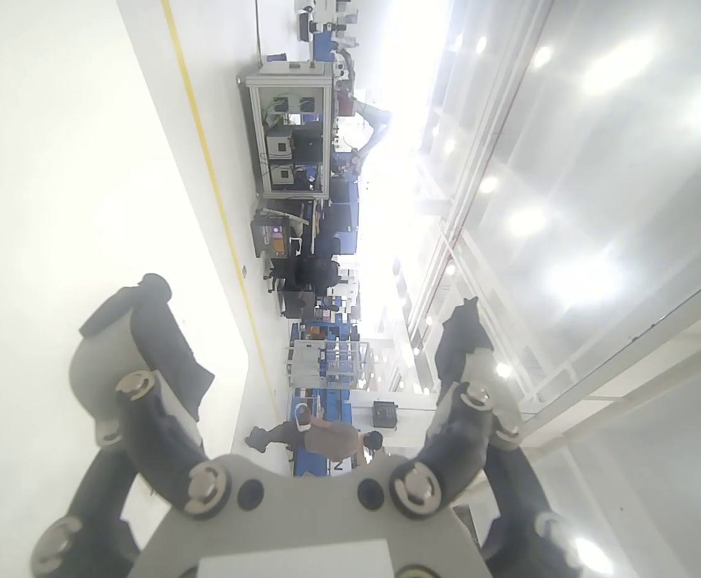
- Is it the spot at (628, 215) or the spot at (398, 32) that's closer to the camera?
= spot at (628, 215)
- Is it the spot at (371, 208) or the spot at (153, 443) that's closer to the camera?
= spot at (153, 443)
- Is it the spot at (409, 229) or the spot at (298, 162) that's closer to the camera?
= spot at (298, 162)
